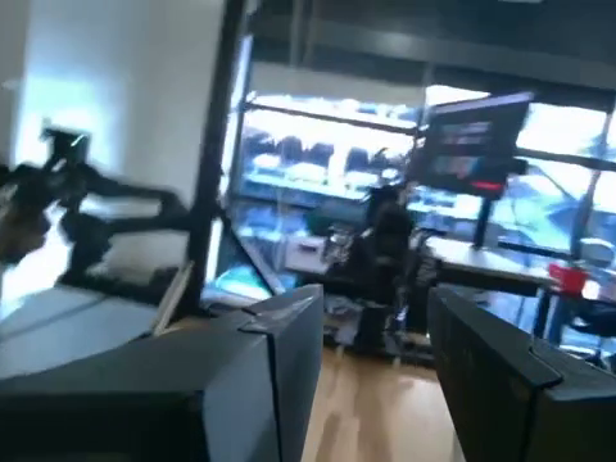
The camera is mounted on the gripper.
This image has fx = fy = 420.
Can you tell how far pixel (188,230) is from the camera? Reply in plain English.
Pixel (188,230) lies at roughly 79.5 centimeters from the camera.
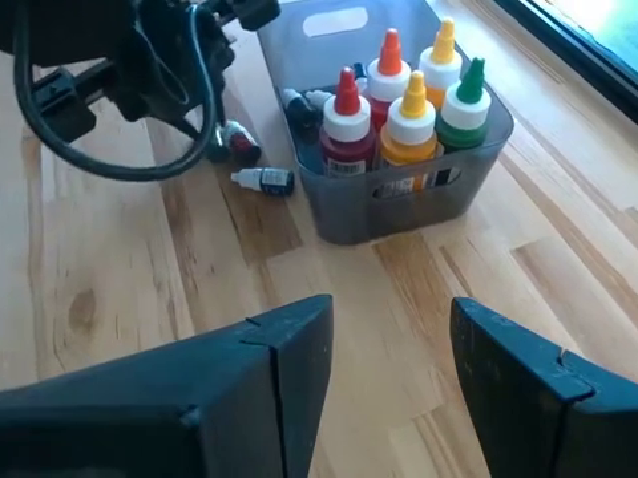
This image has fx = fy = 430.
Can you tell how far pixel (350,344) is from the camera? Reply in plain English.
Pixel (350,344) lies at roughly 27.2 centimeters from the camera.
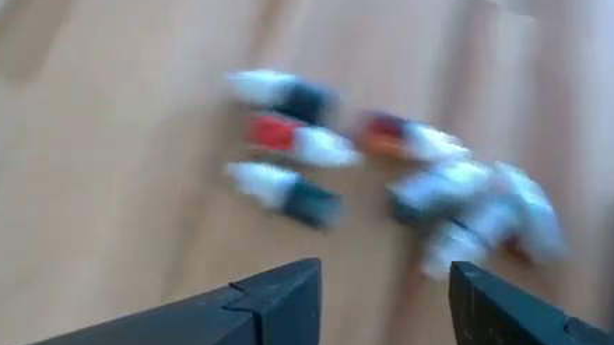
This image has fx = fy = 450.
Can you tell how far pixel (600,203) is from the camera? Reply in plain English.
Pixel (600,203) lies at roughly 22.5 centimeters from the camera.
